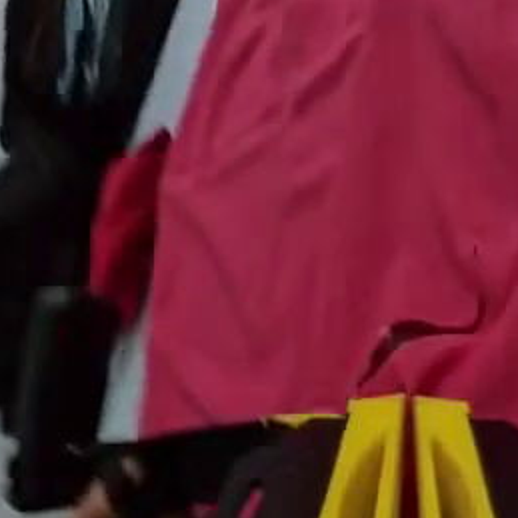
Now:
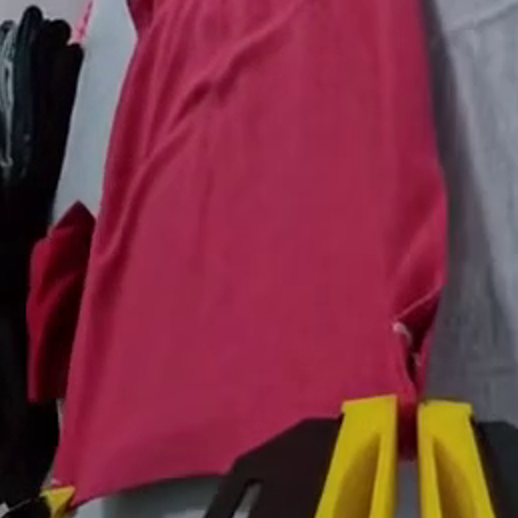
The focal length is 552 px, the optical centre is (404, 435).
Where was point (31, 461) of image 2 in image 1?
[78, 393]
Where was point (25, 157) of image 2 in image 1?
[112, 69]
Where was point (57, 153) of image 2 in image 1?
[146, 72]
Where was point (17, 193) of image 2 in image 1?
[99, 106]
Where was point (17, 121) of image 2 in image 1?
[109, 30]
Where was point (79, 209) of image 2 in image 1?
[163, 136]
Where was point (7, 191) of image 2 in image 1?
[88, 103]
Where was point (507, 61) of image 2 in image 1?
out of view
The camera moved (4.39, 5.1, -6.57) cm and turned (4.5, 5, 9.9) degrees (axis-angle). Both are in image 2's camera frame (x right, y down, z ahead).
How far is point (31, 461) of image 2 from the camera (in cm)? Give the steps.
Same point in image 1: (78, 393)
Lens distortion: too large to triangulate
Depth by eye ≈ 88.2 cm
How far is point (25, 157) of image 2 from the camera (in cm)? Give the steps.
Same point in image 1: (112, 69)
Lens distortion: too large to triangulate
Depth by eye ≈ 79.8 cm
